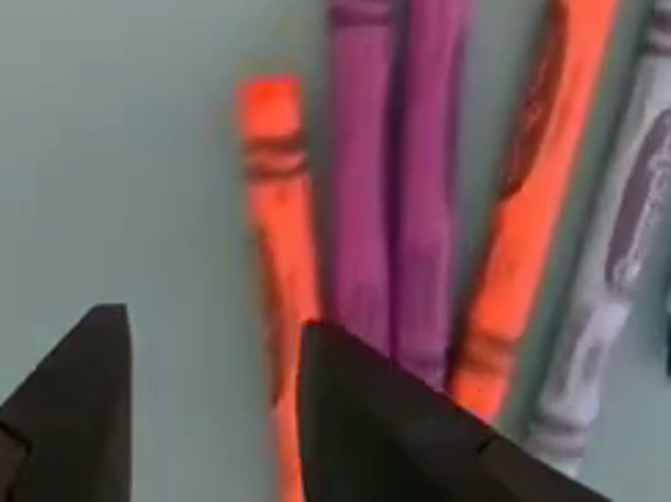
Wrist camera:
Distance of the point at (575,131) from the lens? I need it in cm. Approx. 13 centimeters.
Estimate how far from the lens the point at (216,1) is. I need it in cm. Approx. 12 centimeters.
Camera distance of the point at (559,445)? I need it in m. Approx. 0.13 meters.
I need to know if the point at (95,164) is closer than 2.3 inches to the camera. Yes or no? No.
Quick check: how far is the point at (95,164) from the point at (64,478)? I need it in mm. Approx. 67 millimeters.
